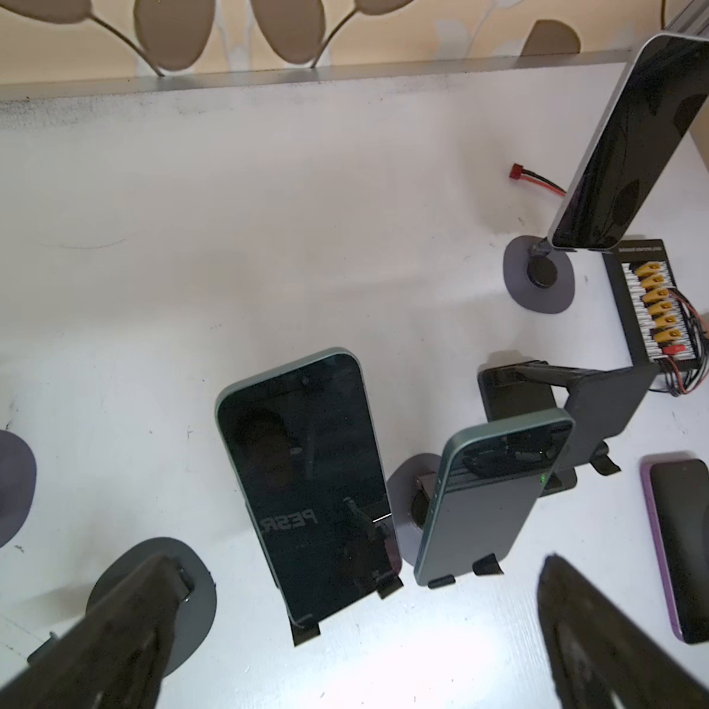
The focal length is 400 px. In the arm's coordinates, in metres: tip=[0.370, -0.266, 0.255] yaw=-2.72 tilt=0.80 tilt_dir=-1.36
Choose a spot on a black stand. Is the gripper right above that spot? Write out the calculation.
Black stand: at (306, 633)
Going straight down, the gripper lands at: (304, 532)
Gap right in the picture ≈ 0.007 m
Gap up in the picture ≈ -0.053 m
Picture right, in the arm's axes = (cos(yaw), sin(yaw)) = (cos(-2.72), sin(-2.72)) = (-0.912, -0.409)
Picture up, in the arm's axes = (-sin(yaw), cos(yaw)) = (0.409, -0.912)
Move = gap right × picture right + gap up × picture up = 0.007 × (-0.912, -0.409) + (-0.053) × (0.409, -0.912) = (-0.028, 0.045) m
Goal = tip + move = (0.370, -0.266) + (-0.028, 0.045) = (0.342, -0.221) m
Distance to move = √((-0.028)² + 0.045²) = 0.053 m
Lined up (within 0.02 m)? 0.053 ≥ 0.02, so no
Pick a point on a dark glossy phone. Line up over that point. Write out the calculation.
Dark glossy phone: at (309, 479)
Going straight down, the gripper lands at: (304, 532)
Gap right in the picture ≈ 0.000 m
Gap up in the picture ≈ 0.025 m
Picture right, in the arm's axes = (cos(yaw), sin(yaw)) = (cos(-2.72), sin(-2.72)) = (-0.912, -0.409)
Picture up, in the arm's axes = (-sin(yaw), cos(yaw)) = (0.409, -0.912)
Move = gap right × picture right + gap up × picture up = 0.000 × (-0.912, -0.409) + 0.025 × (0.409, -0.912) = (0.010, -0.023) m
Goal = tip + move = (0.370, -0.266) + (0.010, -0.023) = (0.380, -0.289) m
Distance to move = √(0.010² + (-0.023)²) = 0.025 m
Lined up to begin with (within 0.02 m)? 0.025 ≥ 0.02, so no
